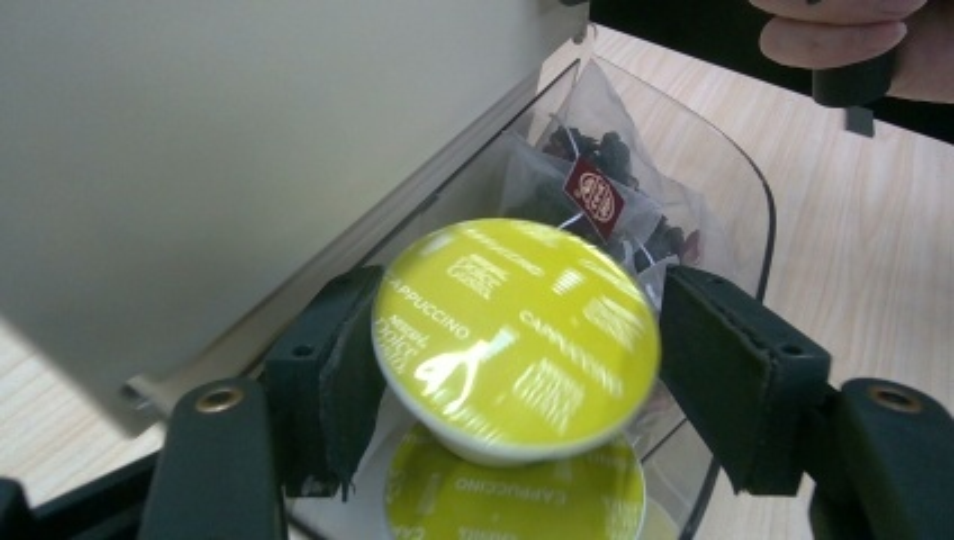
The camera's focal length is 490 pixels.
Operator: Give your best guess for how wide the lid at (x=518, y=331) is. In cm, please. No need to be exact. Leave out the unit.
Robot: 5
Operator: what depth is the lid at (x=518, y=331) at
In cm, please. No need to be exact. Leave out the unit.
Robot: 8
